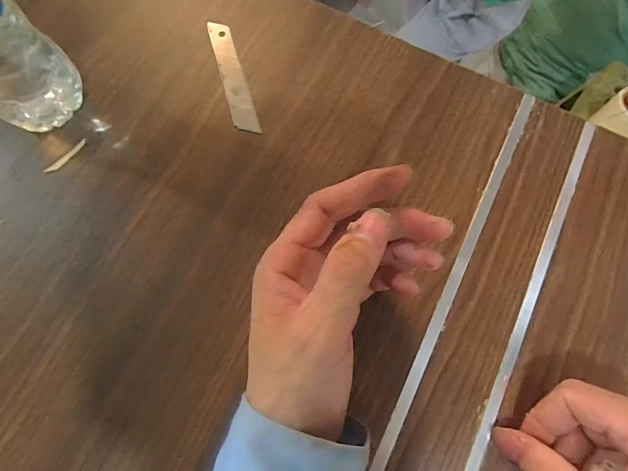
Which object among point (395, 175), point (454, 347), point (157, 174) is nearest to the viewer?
point (395, 175)

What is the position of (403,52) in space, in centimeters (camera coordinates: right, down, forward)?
(7.2, -14.8, 30.7)

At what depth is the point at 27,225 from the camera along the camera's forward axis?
259mm

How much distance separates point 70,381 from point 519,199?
1.053 feet

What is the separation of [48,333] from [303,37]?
282 mm

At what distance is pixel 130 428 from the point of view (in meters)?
0.225

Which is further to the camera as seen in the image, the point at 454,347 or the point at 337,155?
the point at 337,155

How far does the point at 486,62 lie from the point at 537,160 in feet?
4.266

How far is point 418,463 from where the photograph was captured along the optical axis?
8.86 inches

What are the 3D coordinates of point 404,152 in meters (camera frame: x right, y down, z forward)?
(0.066, -0.061, 0.280)

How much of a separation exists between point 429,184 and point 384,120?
61 millimetres

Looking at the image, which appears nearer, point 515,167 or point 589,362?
point 589,362

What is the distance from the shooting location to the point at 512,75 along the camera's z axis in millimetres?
1302

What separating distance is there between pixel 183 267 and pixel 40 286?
9.2cm

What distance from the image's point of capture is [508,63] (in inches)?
51.62

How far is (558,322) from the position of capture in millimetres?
249

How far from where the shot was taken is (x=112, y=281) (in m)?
0.247

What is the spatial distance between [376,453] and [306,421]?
0.091 meters

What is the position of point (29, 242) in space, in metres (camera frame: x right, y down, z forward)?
(-0.190, 0.005, 0.255)

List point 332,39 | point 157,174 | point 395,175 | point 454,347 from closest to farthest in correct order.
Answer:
point 395,175, point 454,347, point 157,174, point 332,39

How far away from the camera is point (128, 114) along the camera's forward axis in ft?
0.917

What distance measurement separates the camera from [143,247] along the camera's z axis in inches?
9.98

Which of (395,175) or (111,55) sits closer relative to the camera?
(395,175)
